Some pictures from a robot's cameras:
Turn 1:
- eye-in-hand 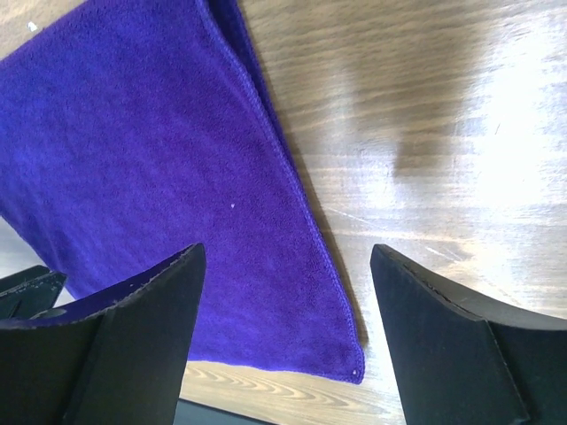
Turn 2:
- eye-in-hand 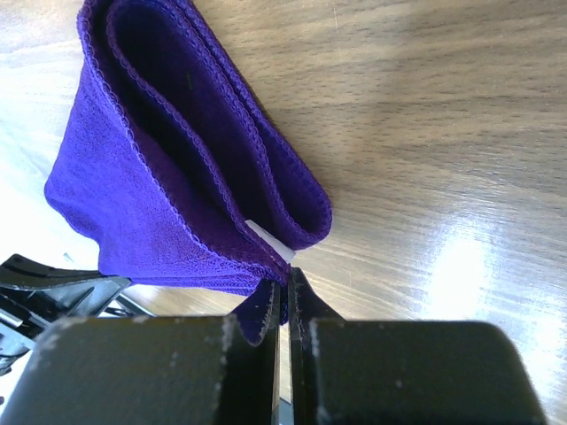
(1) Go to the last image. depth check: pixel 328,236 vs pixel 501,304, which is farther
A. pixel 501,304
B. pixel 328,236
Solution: B.
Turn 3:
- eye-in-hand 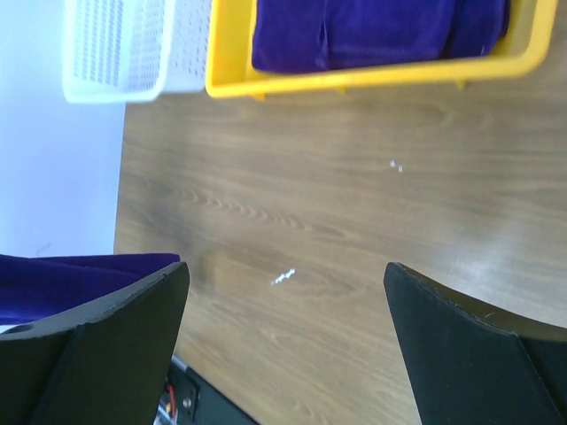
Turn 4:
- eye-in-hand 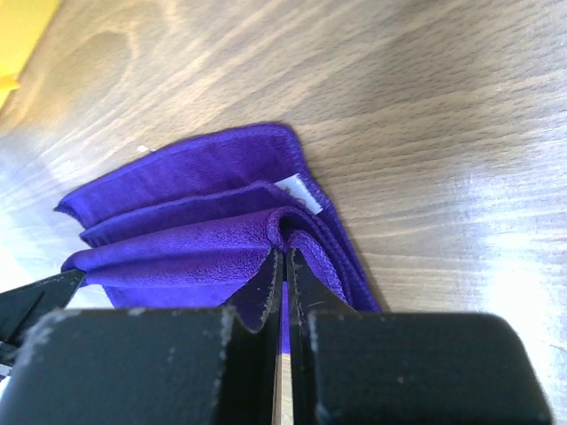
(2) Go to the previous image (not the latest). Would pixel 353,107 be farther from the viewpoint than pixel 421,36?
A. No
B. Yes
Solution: B.
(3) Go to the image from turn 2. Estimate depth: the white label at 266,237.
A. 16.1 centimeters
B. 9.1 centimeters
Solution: A.
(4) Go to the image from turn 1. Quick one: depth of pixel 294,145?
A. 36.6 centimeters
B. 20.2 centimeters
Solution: B.
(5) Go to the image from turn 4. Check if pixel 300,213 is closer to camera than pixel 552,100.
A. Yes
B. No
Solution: B.
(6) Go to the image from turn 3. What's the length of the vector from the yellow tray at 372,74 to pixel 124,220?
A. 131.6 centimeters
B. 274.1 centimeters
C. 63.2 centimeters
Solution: C.
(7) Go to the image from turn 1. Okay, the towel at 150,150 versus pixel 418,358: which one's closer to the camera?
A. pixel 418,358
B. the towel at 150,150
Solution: A.
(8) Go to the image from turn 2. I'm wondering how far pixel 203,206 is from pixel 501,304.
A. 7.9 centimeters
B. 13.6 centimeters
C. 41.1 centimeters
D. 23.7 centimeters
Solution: B.
